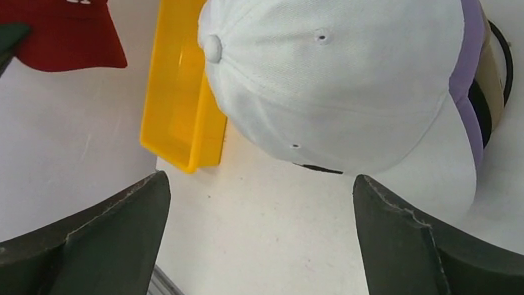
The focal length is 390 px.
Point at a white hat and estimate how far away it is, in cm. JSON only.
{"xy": [331, 21], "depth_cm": 19.5}
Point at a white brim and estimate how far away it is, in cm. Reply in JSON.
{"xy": [435, 177], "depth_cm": 28.6}
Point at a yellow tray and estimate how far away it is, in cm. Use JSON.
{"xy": [182, 124], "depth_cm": 81.4}
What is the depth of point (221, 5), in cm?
22.7
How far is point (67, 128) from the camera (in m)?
0.828
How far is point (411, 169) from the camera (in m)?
0.283
